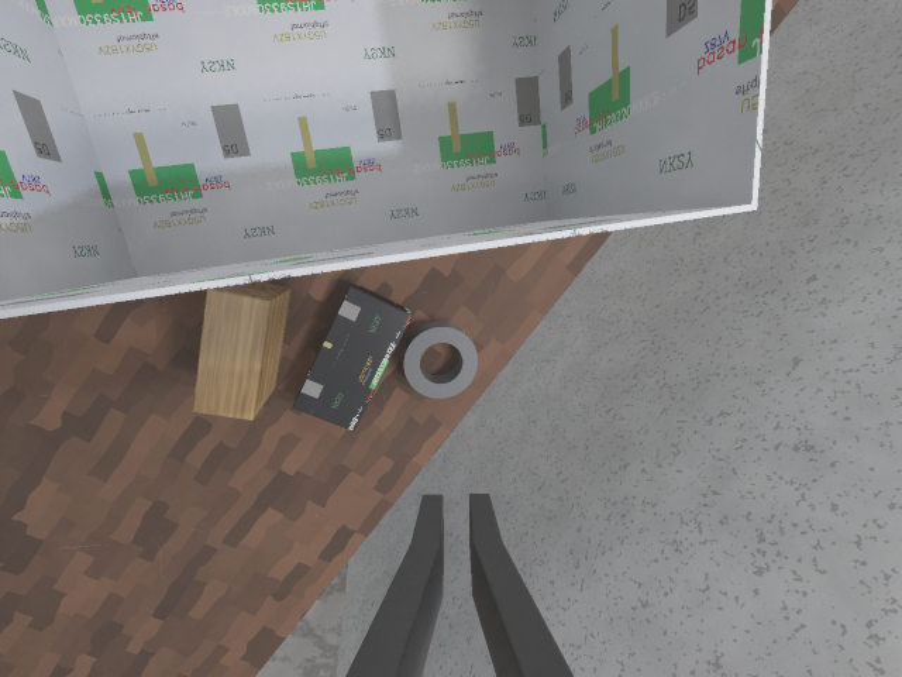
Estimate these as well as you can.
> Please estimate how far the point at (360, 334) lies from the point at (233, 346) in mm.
78
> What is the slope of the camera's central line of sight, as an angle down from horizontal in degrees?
73
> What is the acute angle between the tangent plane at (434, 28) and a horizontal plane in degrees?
0
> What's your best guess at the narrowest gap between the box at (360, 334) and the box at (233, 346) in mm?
17
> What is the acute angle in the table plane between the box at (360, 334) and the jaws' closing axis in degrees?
61
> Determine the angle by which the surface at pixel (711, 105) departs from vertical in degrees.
0
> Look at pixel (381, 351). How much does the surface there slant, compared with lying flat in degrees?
0
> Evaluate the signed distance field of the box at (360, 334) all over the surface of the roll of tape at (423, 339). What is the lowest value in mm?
7
